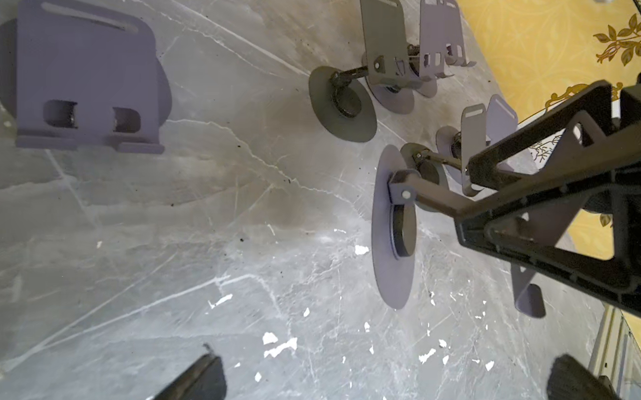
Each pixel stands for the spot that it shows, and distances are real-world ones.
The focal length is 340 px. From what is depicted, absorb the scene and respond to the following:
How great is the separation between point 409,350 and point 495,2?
2.188ft

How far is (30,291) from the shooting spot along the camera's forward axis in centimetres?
18.5

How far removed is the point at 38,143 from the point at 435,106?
40.5cm

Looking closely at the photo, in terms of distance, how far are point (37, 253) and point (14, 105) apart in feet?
0.25

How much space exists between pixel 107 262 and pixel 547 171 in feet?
0.71

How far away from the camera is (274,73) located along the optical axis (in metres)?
0.31

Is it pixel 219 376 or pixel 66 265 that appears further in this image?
pixel 66 265

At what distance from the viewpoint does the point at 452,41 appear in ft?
1.29

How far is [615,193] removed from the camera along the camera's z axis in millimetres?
98

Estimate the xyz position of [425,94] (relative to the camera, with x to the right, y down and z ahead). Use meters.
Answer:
(0.147, -0.137, 0.439)

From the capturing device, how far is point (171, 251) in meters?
0.22

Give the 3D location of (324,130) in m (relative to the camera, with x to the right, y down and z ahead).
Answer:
(0.007, -0.062, 0.317)

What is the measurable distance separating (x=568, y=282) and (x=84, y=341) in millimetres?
221

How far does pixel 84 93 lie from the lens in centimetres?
20.4

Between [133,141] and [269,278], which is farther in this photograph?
[269,278]

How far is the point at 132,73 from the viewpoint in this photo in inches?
8.55

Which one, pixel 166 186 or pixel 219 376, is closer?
pixel 219 376

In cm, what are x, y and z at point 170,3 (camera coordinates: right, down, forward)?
(-11.1, -14.2, 27.6)

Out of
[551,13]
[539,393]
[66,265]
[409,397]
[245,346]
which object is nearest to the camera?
[66,265]

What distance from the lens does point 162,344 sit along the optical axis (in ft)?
0.66

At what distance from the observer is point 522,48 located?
1.979 feet

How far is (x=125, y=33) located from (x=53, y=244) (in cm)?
11.6

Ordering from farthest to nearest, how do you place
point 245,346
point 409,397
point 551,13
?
point 551,13 → point 409,397 → point 245,346
